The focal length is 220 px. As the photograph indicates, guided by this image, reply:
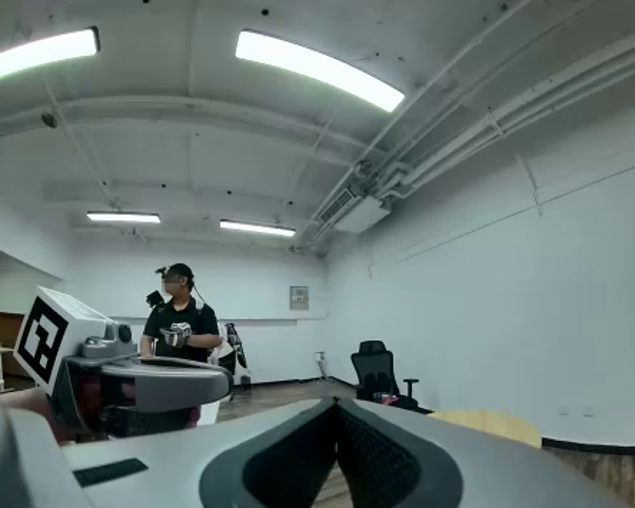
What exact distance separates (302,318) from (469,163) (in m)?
4.272

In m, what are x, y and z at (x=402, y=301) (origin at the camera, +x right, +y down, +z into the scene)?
(1.223, 0.656, 2.895)

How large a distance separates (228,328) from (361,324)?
252.2 cm

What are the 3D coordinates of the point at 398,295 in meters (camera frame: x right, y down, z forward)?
(1.191, 0.590, 2.996)

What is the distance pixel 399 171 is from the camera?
2.561 metres

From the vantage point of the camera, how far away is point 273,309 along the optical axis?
15.268ft

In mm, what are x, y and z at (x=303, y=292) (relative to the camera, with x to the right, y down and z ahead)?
(-327, 903, 5030)

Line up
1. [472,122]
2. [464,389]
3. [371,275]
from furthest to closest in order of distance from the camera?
1. [371,275]
2. [472,122]
3. [464,389]

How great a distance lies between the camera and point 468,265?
2.060 metres

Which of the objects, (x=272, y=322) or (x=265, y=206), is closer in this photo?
(x=265, y=206)

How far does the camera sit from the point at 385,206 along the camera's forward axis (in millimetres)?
3098

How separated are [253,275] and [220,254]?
34.15 inches

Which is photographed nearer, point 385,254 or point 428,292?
point 428,292

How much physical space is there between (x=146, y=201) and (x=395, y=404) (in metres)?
4.551

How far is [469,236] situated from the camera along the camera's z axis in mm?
2096

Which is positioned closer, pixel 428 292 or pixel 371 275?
pixel 428 292

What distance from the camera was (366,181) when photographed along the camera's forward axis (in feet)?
9.997

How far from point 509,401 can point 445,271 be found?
5.204 feet

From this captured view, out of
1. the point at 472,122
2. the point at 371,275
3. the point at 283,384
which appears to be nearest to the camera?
the point at 472,122

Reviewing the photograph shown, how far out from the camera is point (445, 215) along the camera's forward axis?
2.452m

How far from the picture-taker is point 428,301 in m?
2.486

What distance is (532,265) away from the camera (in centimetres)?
142.1

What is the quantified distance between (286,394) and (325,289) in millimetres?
2588
